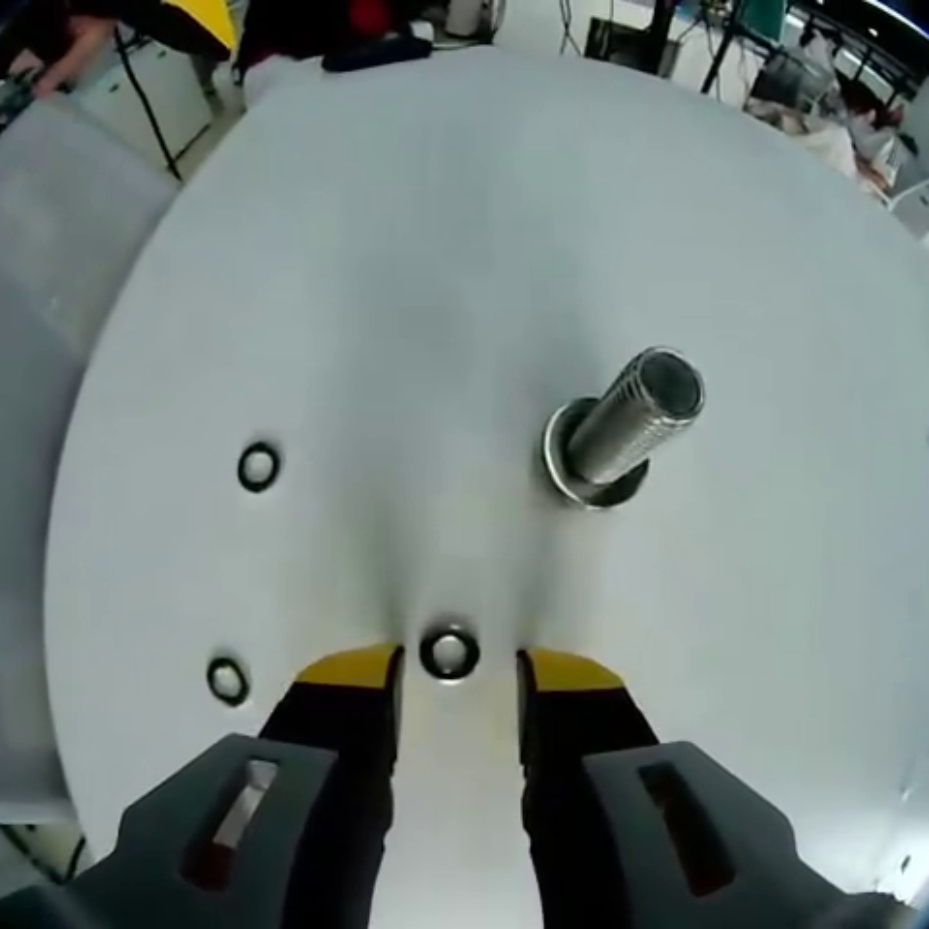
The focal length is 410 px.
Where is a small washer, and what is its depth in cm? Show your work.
Position in the image: (449, 649)
Opposite edges: (420, 653), (479, 653)
Span in pixels = 479 - 420 = 59 px
Physical span ≈ 1.8 cm
Distance from the camera = focal length * physical span / span in pixels = 410 * 1.8 / 59 = 12.5 cm
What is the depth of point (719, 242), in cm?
16.9
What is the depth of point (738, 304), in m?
0.157
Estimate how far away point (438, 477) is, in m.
0.137
